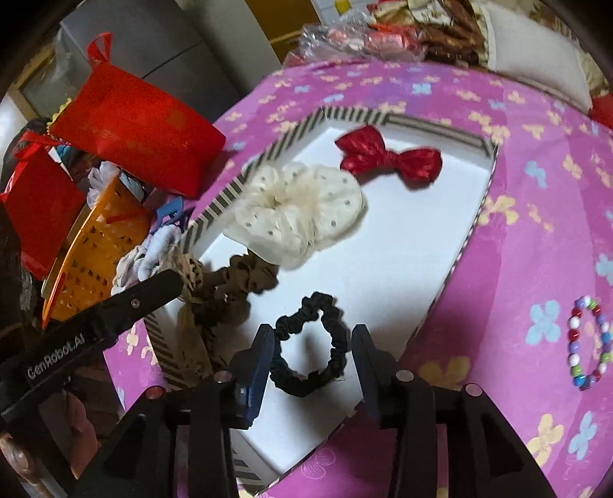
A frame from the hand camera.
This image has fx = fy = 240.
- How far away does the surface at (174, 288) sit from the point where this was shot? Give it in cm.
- 12.8 cm.
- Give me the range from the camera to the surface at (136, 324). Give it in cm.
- 25.2 cm.
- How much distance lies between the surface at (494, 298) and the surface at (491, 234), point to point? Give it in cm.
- 5.5 cm.
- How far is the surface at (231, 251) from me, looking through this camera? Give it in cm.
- 23.3 cm.
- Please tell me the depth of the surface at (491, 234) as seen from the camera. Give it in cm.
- 14.7 cm.
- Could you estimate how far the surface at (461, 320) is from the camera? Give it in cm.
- 13.2 cm.
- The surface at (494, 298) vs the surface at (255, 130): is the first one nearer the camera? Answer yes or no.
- Yes.
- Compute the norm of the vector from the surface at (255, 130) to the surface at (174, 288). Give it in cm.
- 38.1 cm.
